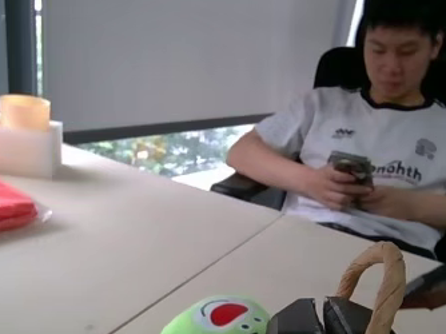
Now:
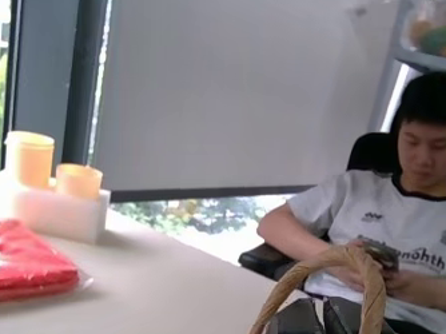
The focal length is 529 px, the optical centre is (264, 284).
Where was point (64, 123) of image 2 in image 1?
[7, 58]
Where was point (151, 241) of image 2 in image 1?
[113, 172]
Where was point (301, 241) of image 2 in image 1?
[272, 165]
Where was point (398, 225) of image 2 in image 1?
[370, 139]
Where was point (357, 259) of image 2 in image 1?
moved
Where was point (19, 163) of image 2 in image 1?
out of view
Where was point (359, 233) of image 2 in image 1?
[331, 150]
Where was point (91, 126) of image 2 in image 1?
[36, 57]
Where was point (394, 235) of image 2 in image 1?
[367, 150]
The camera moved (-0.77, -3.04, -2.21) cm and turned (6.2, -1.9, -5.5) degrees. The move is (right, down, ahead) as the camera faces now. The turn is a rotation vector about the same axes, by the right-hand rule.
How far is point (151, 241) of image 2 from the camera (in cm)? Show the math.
Match in image 1: (113, 172)
Lens distortion: small
Corrected for the turn = (113, 172) rotated by (-6.2, 1.9, 5.5) degrees = (143, 219)
Disparity in y = 219 − 241 = -22 px
Pixels from centre = 219 − 284 = -65 px
Depth = (focal length × move down − pixels from centre × move ahead) ÷ disparity = (529 × (-3.04) − (-65) × (-2.21)) ÷ (-22) = (-1608.16 − 143.65) ÷ (-22) = -1751.81 ÷ (-22) = 79.6 cm
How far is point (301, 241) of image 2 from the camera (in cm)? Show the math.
Match in image 1: (272, 165)
Lens distortion: small
Corrected for the turn = (272, 165) rotated by (-6.2, 1.9, 5.5) degrees = (298, 226)
Disparity in y = 226 − 241 = -15 px
Pixels from centre = 226 − 284 = -58 px
Depth = (focal length × move down − pixels from centre × move ahead) ÷ disparity = (529 × (-3.04) − (-58) × (-2.21)) ÷ (-15) = (-1608.16 − 128.18) ÷ (-15) = -1736.34 ÷ (-15) = 115.8 cm
